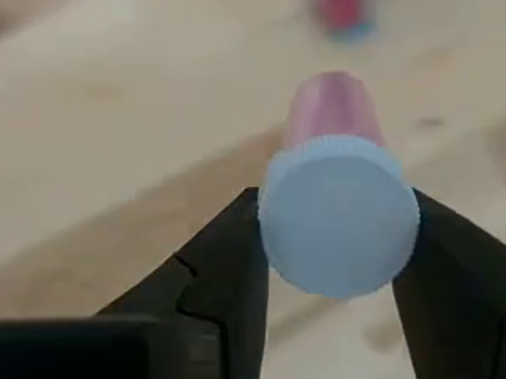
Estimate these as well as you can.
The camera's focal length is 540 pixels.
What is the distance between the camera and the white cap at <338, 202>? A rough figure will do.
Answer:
Approximately 9cm
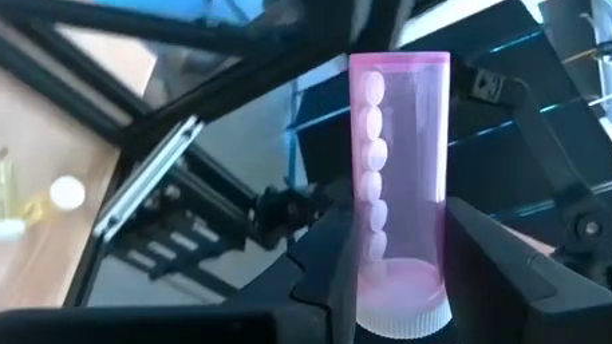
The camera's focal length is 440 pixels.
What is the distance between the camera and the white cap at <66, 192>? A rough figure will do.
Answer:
Approximately 36cm
